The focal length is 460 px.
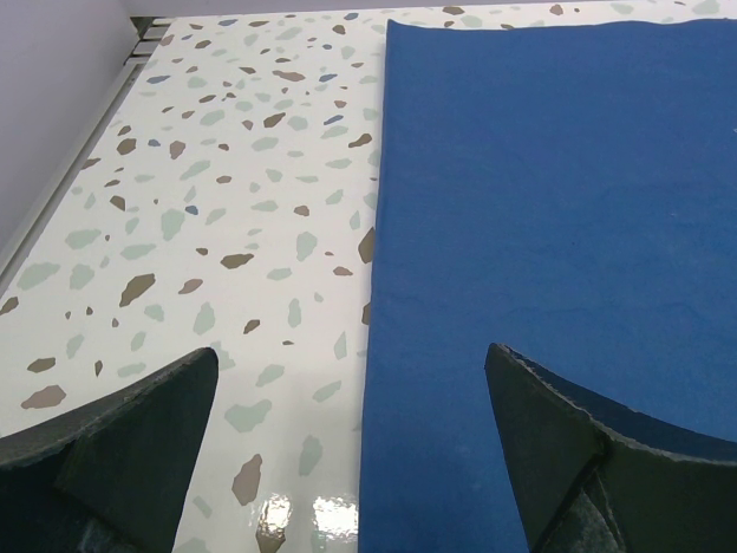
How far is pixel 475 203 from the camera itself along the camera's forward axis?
0.913 ft

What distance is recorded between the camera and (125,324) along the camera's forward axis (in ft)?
0.829

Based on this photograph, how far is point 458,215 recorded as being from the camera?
27.4cm

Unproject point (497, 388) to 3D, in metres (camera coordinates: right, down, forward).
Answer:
(0.039, 0.034, 0.137)

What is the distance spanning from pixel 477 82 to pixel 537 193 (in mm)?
122

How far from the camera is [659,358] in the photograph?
211 mm

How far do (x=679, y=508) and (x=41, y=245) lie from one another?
1.131 feet

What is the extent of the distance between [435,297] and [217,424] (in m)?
0.124

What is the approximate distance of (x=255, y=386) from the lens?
0.739ft

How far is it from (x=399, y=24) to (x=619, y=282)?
292mm

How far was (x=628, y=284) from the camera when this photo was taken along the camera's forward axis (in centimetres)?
23.6

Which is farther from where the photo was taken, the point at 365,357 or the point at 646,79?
the point at 646,79

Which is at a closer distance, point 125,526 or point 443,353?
point 125,526

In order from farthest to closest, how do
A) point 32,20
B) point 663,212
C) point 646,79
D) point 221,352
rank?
1. point 32,20
2. point 646,79
3. point 663,212
4. point 221,352

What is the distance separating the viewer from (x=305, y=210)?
292 millimetres

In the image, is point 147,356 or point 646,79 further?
point 646,79

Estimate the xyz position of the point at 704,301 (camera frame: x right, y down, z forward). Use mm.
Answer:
(170, 13, 226)

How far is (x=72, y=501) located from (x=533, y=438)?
0.094 metres

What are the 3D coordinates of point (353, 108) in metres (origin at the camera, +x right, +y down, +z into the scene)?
(-0.011, -0.128, 0.352)

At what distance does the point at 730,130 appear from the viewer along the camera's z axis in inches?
11.68

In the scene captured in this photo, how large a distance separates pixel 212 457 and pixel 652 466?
0.621 ft

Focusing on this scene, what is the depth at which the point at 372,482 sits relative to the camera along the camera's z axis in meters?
0.192

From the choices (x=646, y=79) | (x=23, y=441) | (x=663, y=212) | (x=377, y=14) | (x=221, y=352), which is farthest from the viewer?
(x=377, y=14)
